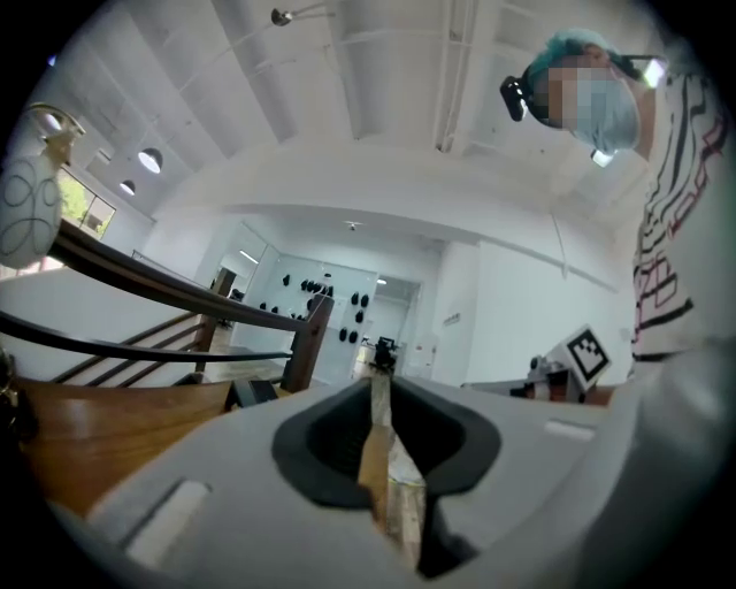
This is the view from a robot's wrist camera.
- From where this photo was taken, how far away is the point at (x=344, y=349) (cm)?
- Approximately 341.1 centimetres.
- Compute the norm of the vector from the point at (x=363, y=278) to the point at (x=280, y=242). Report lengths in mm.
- Approximately 2334 millimetres.
